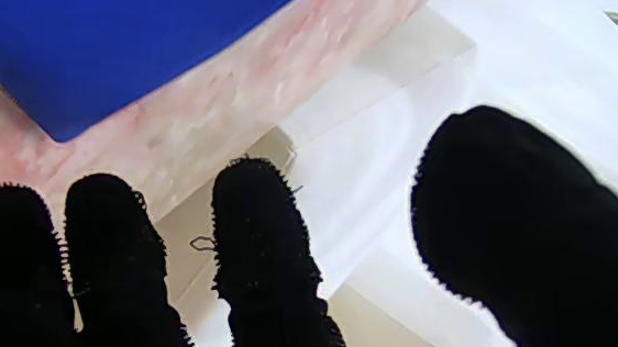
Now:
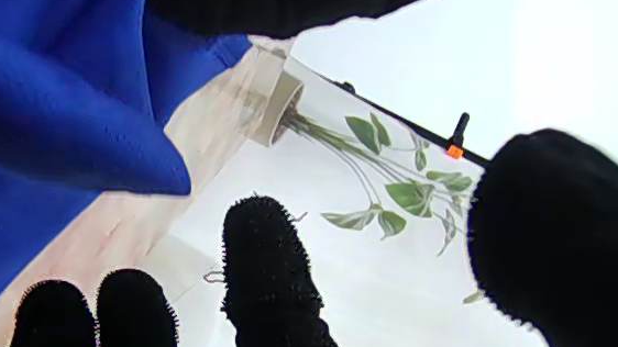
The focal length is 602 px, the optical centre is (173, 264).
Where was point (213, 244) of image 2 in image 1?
[473, 27]
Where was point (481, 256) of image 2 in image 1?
on the gripper
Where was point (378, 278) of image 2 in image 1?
out of view
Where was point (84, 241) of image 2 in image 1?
out of view
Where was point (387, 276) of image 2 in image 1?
out of view
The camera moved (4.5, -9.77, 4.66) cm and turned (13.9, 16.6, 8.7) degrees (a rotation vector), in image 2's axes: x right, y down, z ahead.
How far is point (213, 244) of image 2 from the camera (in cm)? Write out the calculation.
In image 1: (473, 27)
Lens distortion: small
Without the rotation = (473, 27) rotated by (-13.9, -16.6, -8.7) degrees = (244, 173)
Shift in y = 173 - 244 = -71 px
Pixels from centre = 173 - 264 = -91 px
Depth = (focal length × move down - pixels from centre × move ahead) / shift = (602 × (-9.77) - (-91) × 4.66) / (-71) = (-5881.54 - (-424.06)) / (-71) = -5457.48 / (-71) = 76.9 cm
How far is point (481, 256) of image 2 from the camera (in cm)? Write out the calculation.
In image 1: it moves with the camera, so can't triangulate
Depth ≈ 7.7 cm
